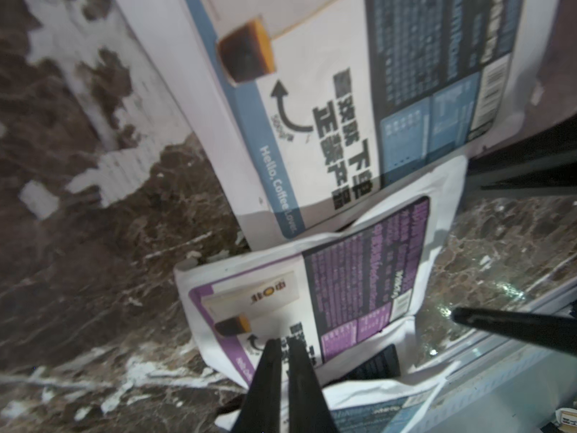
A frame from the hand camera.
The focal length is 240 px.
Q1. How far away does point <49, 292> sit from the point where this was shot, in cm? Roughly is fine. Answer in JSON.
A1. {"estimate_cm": 7}

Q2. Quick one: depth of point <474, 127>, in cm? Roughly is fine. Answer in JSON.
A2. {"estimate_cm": 9}

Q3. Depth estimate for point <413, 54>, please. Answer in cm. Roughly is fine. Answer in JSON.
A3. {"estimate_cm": 7}

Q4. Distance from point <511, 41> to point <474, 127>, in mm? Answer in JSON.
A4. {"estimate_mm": 26}

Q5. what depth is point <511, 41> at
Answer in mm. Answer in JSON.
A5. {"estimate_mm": 80}

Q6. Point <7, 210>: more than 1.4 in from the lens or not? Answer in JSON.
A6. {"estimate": true}

